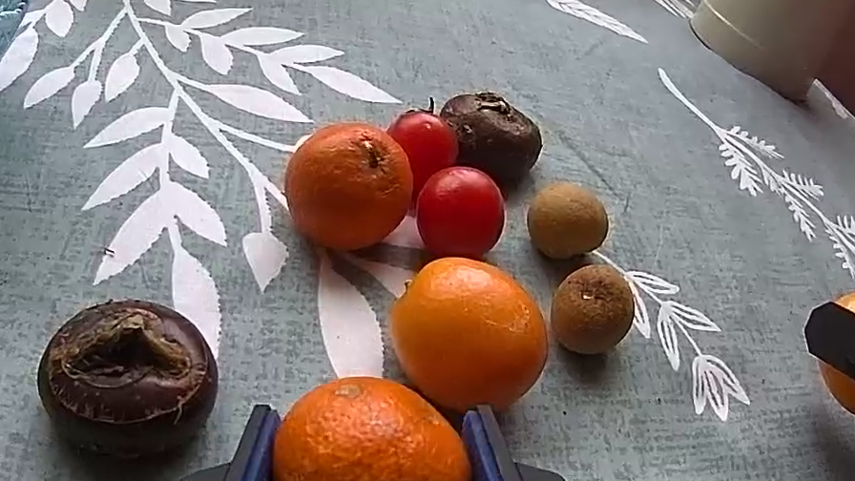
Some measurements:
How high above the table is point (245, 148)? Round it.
0 cm.
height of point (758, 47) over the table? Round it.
3 cm.
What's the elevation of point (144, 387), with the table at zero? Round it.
2 cm.
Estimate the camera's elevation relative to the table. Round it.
13 cm.
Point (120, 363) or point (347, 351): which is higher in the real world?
Point (120, 363).
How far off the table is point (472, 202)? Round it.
2 cm.
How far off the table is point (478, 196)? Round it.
2 cm.
